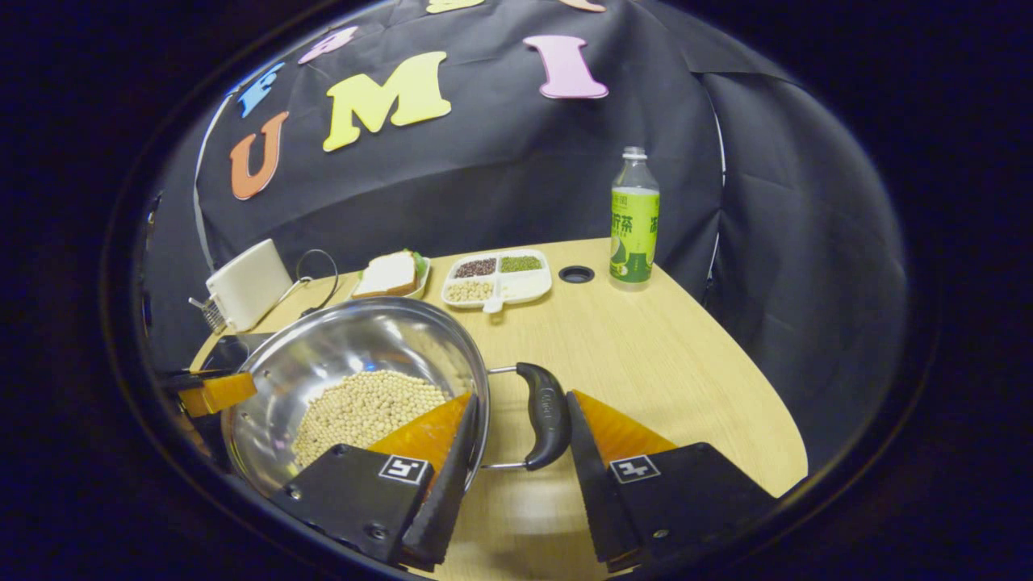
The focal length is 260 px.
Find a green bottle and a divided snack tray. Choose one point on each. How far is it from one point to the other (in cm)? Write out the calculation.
Green bottle: at (636, 190), depth: about 26.5 cm
Divided snack tray: at (518, 287), depth: about 36.7 cm
Difference across the image: about 19.2 cm
Depth difference = 36.7 - 26.5 = 10.2 cm
Distance = sqrt(difference across the image^2 + depth difference^2) = sqrt(19.2^2 + 10.2^2) = 21.7 cm
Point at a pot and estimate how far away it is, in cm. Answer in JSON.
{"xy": [392, 333], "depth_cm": 23.0}
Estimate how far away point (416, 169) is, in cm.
52.0
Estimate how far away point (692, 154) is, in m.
0.492
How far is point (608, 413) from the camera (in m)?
0.111
